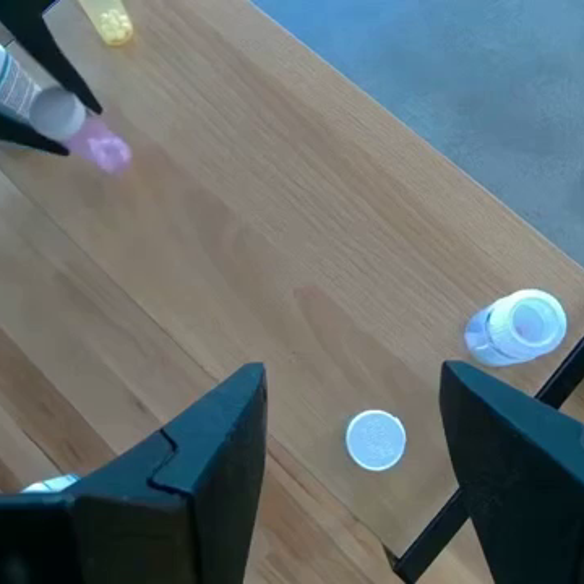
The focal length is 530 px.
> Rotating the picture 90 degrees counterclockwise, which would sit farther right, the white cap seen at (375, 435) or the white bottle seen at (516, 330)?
the white cap
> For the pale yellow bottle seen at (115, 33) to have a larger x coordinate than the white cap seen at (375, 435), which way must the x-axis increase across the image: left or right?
left
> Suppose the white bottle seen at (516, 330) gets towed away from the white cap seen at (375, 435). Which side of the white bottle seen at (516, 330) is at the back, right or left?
left
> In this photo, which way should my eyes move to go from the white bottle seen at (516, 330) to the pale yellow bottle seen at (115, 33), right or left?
left
